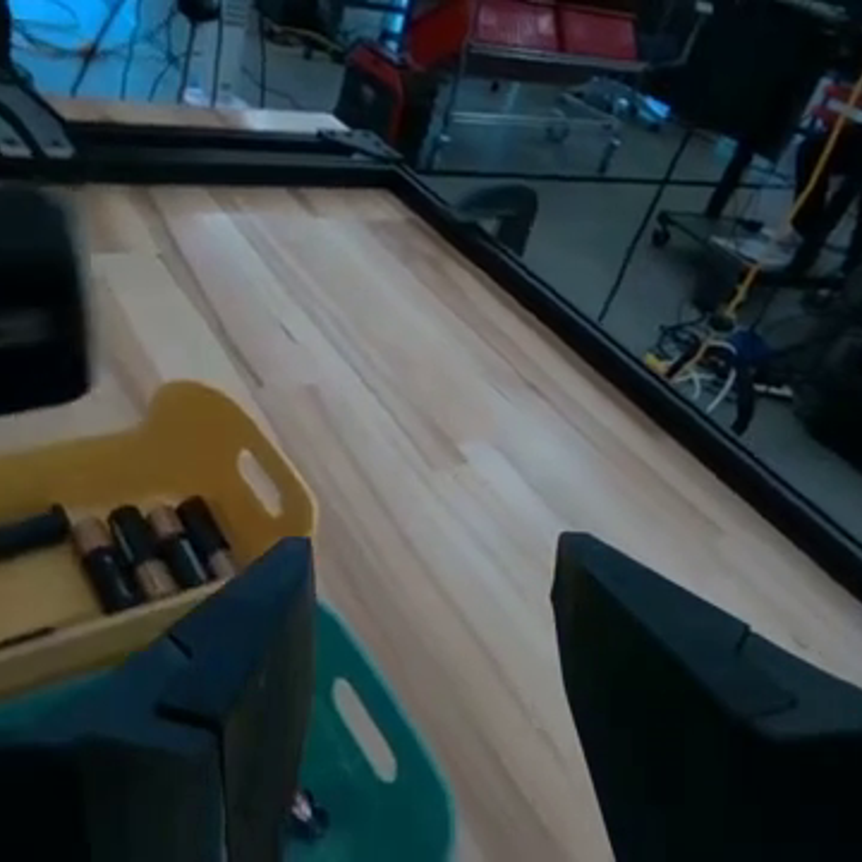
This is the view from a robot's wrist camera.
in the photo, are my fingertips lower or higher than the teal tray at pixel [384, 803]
higher
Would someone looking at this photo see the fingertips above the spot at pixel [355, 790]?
yes
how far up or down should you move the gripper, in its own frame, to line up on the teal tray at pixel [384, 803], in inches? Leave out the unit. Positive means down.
+4.9
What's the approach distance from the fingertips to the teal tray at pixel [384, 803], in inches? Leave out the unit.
3.2
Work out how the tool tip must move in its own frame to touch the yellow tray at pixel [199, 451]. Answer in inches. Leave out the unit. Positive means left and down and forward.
[+2.8, +2.6, +8.2]
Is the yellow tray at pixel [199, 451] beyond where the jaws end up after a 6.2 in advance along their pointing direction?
yes
